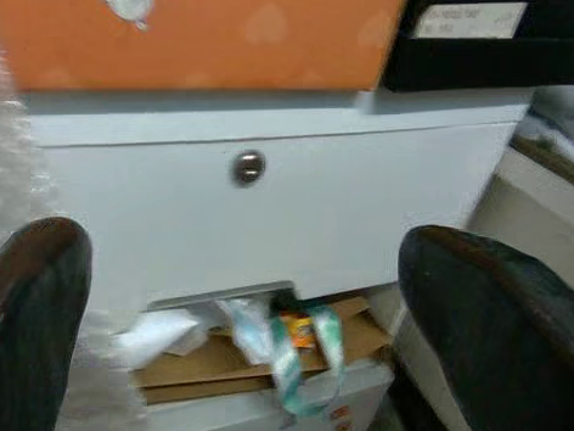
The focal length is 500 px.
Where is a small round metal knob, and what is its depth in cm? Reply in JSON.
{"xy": [251, 163], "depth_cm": 28.6}
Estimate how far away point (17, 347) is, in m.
0.07
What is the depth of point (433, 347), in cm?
9.2
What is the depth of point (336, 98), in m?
0.28
